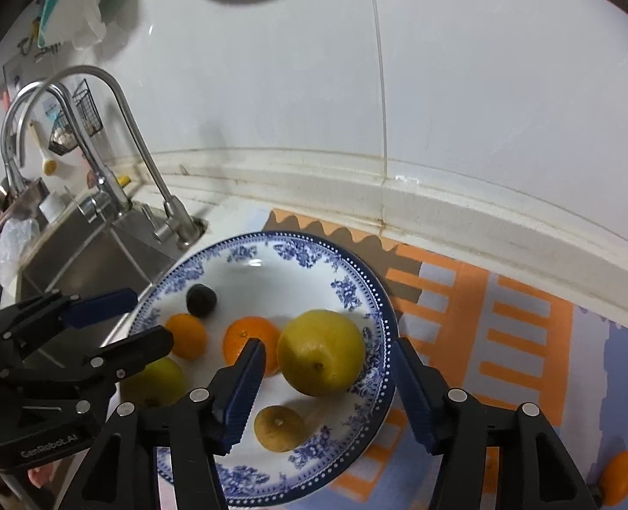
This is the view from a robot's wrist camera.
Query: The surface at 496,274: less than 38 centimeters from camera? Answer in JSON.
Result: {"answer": true}
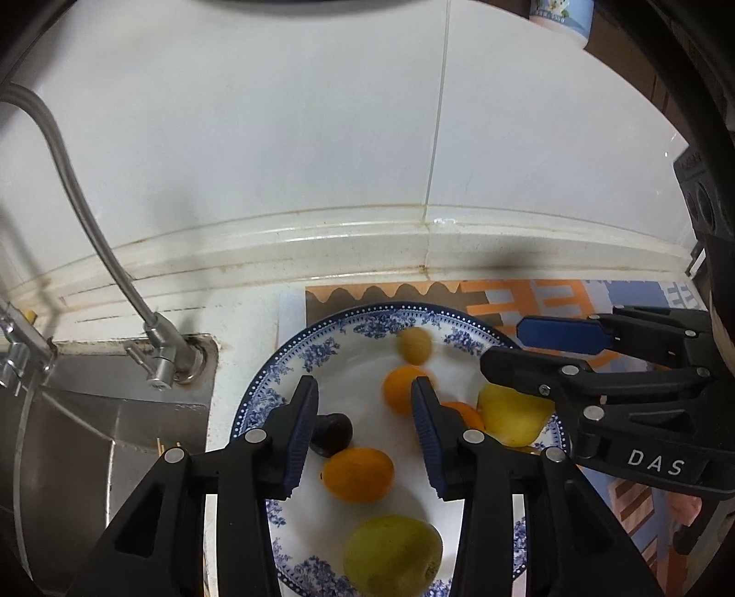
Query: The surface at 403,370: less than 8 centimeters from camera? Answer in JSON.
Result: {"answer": false}
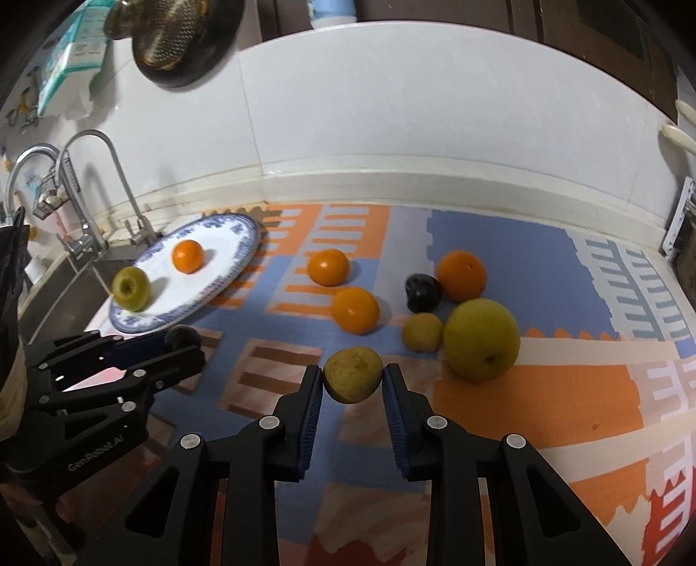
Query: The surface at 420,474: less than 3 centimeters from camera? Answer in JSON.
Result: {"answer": false}
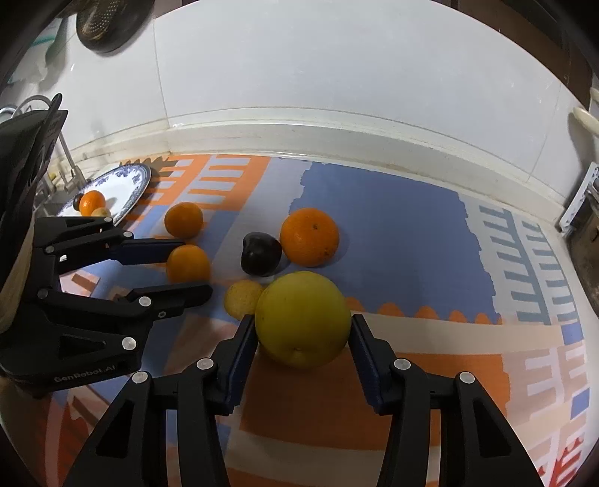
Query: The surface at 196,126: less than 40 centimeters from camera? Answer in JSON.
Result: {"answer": true}
